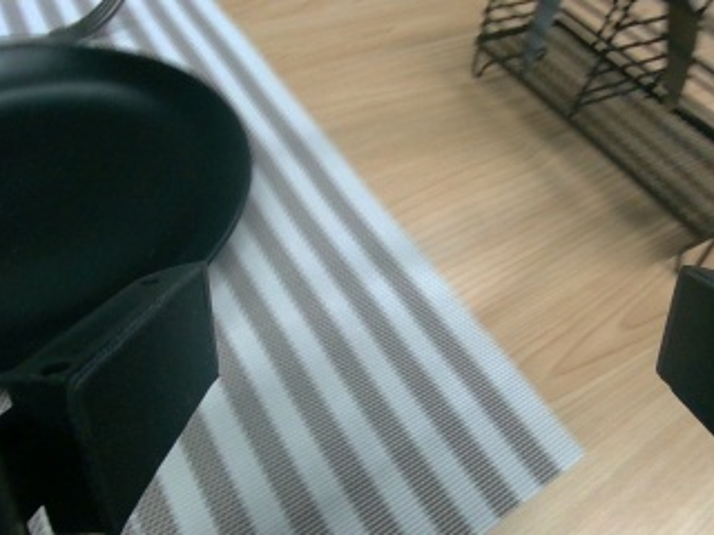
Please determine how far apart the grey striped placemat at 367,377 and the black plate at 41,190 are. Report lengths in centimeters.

It's about 19.0 centimeters.

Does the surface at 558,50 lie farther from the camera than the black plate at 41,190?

Yes

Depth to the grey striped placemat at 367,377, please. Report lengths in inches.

Estimated at 8.4 inches.

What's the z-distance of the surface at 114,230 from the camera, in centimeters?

Somewhere near 24.3 centimeters.

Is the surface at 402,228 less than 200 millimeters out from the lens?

No

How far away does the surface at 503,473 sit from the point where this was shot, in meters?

Around 0.193 meters.

